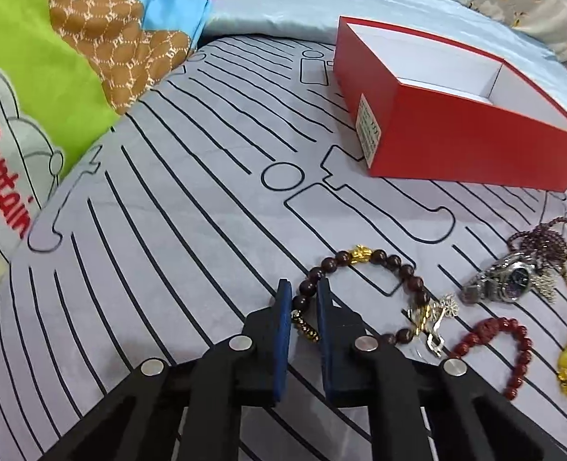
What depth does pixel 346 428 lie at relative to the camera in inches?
3.76

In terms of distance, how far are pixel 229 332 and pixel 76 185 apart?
14.7 cm

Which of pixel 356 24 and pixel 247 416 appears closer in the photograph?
pixel 247 416

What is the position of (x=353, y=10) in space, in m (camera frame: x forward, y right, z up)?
(0.379, 0.115, 0.374)

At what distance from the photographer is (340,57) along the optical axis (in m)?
0.246

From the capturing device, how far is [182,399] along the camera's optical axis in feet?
0.222

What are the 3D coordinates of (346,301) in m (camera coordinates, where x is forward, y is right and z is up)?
(0.129, 0.029, -0.033)

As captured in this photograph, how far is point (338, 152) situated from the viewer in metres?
0.192

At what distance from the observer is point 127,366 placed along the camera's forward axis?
10.4cm

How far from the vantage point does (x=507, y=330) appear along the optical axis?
0.115 m

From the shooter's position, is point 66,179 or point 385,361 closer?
point 385,361

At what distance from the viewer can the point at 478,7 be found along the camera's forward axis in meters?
0.684

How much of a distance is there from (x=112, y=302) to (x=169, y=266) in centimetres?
3.6

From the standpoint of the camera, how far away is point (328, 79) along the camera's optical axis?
0.265 m

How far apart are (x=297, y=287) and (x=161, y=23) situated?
388mm

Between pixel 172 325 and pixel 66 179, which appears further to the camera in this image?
pixel 66 179

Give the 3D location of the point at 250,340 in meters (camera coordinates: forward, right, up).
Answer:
(0.081, -0.010, -0.032)

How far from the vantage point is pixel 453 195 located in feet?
0.564

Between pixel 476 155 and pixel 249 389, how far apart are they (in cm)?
18.9

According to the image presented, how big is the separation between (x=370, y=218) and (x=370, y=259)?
29mm

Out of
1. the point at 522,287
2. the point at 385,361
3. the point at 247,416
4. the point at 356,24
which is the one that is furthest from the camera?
the point at 356,24

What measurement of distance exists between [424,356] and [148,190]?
0.575 ft

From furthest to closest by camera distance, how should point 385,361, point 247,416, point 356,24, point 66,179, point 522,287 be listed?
point 356,24, point 66,179, point 522,287, point 247,416, point 385,361
